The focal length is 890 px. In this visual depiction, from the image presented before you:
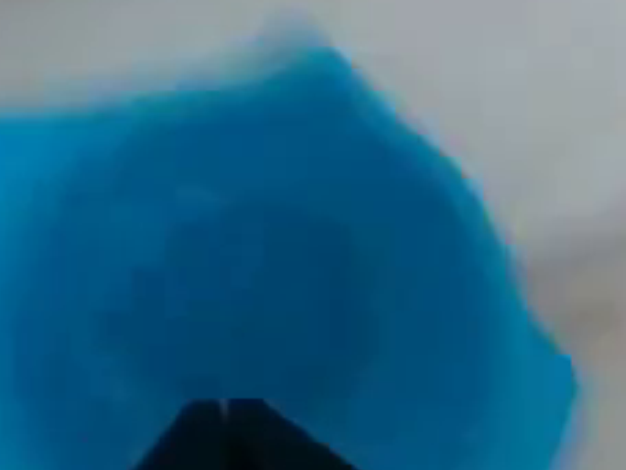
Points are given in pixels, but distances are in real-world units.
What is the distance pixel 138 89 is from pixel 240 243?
0.098 feet

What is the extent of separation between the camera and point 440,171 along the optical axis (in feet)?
0.479

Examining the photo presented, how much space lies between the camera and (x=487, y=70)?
0.482 ft

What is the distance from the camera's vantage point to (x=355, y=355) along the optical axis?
0.455 ft

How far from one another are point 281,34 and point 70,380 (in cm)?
6.4

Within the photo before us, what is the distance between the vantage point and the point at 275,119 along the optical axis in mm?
139

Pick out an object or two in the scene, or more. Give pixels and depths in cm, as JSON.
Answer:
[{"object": "light blue cup", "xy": [199, 306], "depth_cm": 13.6}]

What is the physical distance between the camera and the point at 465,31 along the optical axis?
0.480 feet

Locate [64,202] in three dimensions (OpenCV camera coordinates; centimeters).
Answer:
(-3.9, -0.5, 13.5)

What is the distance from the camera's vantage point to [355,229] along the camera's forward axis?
138 millimetres

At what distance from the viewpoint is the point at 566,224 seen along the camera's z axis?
149mm

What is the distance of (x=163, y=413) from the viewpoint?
0.441ft

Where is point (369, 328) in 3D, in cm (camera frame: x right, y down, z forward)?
(0.8, 1.4, 13.9)

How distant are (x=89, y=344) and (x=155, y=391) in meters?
0.013
